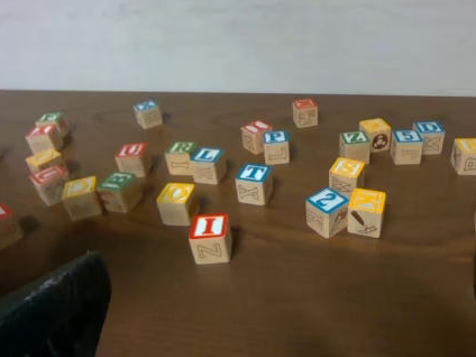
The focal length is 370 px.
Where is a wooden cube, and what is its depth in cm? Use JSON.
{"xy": [209, 237], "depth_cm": 29.6}
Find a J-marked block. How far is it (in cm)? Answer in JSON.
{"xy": [327, 204], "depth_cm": 32.3}
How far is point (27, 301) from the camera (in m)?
0.07
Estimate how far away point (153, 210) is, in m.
0.38
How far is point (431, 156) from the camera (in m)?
0.43
